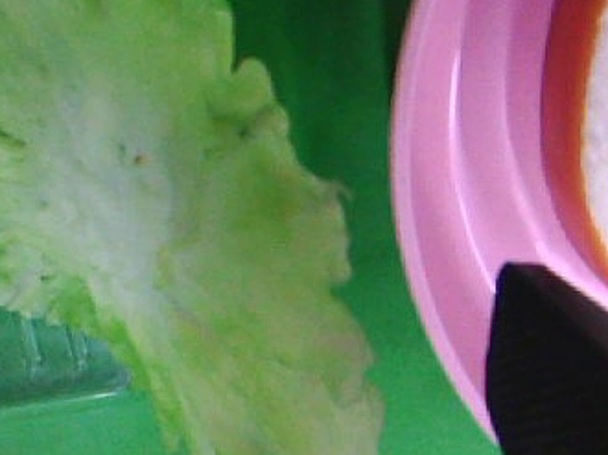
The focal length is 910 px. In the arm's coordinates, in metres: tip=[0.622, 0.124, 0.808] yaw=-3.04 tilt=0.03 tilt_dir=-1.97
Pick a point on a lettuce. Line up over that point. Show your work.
Lettuce: pixel (122, 194)
Going straight down, the gripper lands at: (220, 283)
Offset right in the image: about -0.017 m
Offset up in the image: about 0.002 m
Image right, in the arm's axes = (cos(yaw), sin(yaw)) = (cos(-3.04), sin(-3.04)) = (-0.995, -0.101)
Image up, in the arm's axes = (-sin(yaw), cos(yaw)) = (0.101, -0.995)
Move = offset right * image right + offset up * image up = -0.017 * (-0.995, -0.101) + 0.002 * (0.101, -0.995) = (0.017, 0.000) m
Goal = tip + move = (0.622, 0.124) + (0.017, 0.000) = (0.639, 0.124) m
Length of the move = sqrt(0.017^2 + 0.000^2) = 0.017 m
Lined up to begin with (within 0.02 m)? 0.017 < 0.02, so yes
